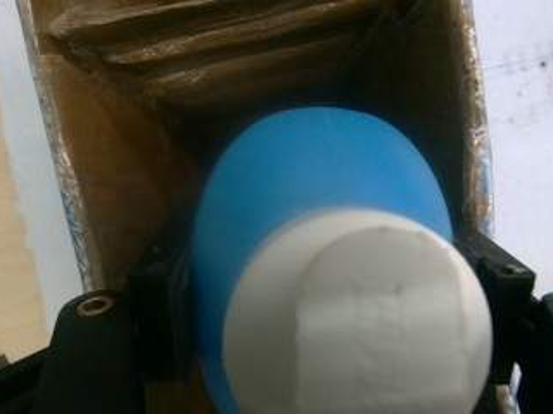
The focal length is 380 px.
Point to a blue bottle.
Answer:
[315, 199]

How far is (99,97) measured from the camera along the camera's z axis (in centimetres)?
11.3

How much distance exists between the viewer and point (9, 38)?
0.258 m

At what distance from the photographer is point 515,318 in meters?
0.073

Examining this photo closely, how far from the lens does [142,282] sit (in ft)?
0.229

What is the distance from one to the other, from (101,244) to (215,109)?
0.399 feet

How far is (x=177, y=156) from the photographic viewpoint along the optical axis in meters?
0.176

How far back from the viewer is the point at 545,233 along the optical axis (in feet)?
0.846

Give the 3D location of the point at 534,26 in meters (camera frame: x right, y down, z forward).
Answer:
(0.173, -0.121, 0.250)

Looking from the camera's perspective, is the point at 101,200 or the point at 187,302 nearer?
the point at 187,302

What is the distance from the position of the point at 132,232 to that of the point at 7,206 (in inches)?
8.74

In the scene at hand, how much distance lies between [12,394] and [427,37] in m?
0.122

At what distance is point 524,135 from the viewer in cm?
25.4

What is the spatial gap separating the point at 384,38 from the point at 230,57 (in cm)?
5.6

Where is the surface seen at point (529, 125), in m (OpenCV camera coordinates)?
(0.172, -0.056, 0.254)

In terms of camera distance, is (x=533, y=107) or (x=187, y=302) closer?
(x=187, y=302)

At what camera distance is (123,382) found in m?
0.053

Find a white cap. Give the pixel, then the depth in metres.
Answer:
(358, 311), 0.054 metres

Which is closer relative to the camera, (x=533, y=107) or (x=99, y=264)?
(x=99, y=264)

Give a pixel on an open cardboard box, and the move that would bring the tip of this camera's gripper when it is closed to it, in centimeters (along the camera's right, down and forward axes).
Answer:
(116, 156), offset (-6.0, -2.4, 0.4)
